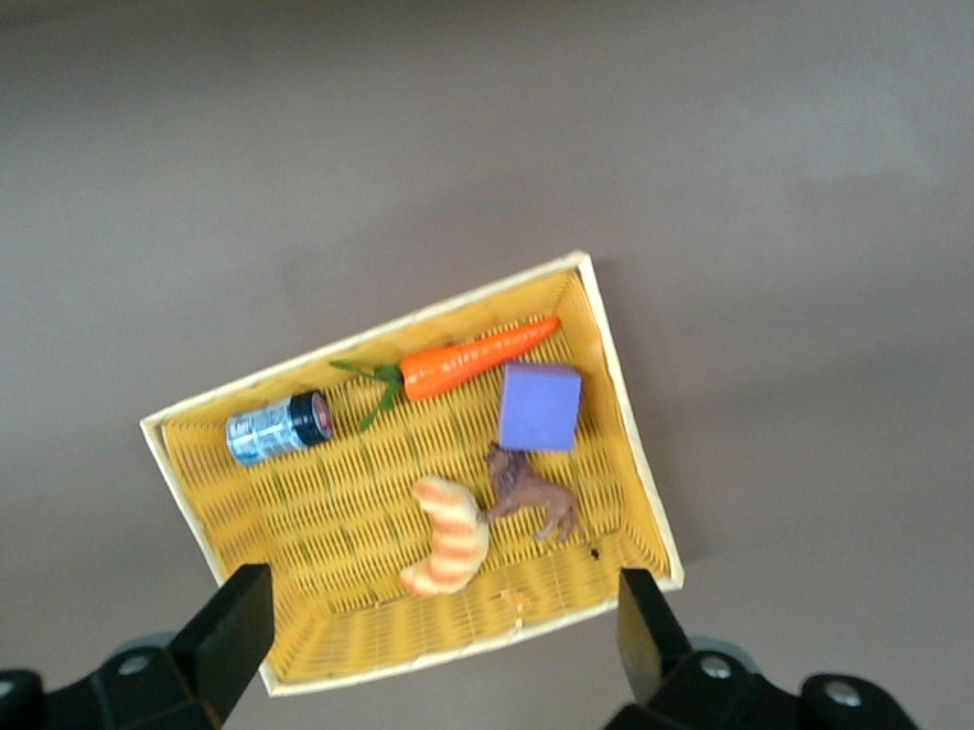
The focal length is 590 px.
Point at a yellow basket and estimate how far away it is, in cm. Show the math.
Position in the image: (329, 513)
Edge pixels: (213, 574), (632, 418)
Apparent span = √((632 − 213)² + (574 − 418)²) = 447 px
Actual span ≈ 38.3 cm
Distance = focal length × actual span ÷ apparent span = 590 × 38.3 ÷ 447 = 50.6 cm
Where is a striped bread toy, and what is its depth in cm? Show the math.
Position in the image: (461, 539)
Edge pixels: (438, 594), (455, 484)
Apparent span = √((455 − 438)² + (594 − 484)²) = 111 px
Actual span ≈ 10.3 cm
Distance = focal length × actual span ÷ apparent span = 590 × 10.3 ÷ 111 = 54.7 cm
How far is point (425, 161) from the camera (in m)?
0.499
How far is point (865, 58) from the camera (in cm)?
47.6
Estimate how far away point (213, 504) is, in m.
0.518
